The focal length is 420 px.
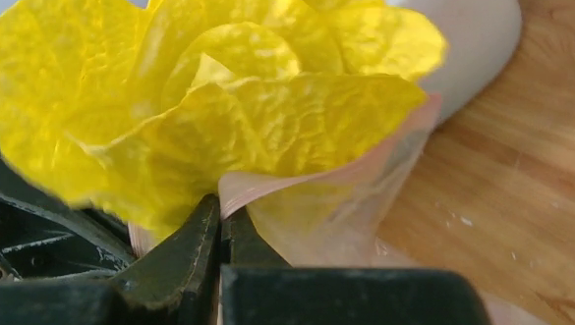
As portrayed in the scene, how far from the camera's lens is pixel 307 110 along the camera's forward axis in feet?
0.402

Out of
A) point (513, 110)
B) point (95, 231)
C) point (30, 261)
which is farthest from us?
point (513, 110)

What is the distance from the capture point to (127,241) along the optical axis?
17.8cm

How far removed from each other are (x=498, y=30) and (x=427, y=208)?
0.451ft

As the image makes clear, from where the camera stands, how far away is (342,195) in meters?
0.144

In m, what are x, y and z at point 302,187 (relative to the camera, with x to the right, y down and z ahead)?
(0.004, 0.008, 0.134)

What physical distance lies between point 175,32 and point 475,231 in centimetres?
25.7

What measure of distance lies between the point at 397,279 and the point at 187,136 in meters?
0.095

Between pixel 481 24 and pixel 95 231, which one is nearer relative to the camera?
pixel 95 231

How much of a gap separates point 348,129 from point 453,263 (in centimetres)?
22.0

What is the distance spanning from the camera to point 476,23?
11.31 inches

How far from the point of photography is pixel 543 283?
26.8 centimetres

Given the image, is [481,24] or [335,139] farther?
[481,24]

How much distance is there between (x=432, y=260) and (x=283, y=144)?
23.3cm

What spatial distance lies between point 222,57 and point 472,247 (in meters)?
0.244

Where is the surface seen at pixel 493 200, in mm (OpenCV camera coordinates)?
(141, 26, 307)

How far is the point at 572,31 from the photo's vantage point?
31.7 centimetres

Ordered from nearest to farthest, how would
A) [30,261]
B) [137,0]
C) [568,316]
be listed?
[30,261]
[568,316]
[137,0]

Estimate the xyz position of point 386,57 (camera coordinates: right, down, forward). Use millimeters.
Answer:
(30, -33, 134)

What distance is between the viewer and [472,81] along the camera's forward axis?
12.83 inches

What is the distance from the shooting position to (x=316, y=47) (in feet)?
0.436

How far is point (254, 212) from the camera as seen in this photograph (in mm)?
130

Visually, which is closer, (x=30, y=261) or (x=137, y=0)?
(x=30, y=261)
